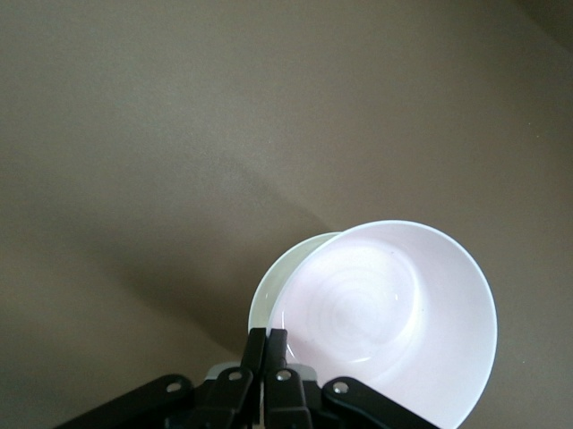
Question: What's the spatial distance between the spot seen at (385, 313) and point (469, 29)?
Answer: 23.8 cm

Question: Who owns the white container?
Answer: I can't tell from the photo who owns it.

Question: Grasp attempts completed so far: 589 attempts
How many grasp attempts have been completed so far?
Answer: So far, 589 grasp attempts have been completed.

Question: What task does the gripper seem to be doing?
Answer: Gripping a white container

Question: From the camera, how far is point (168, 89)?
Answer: 23.6 cm

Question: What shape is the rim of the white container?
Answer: The rim is round.

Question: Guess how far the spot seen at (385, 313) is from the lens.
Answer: 19.7 cm

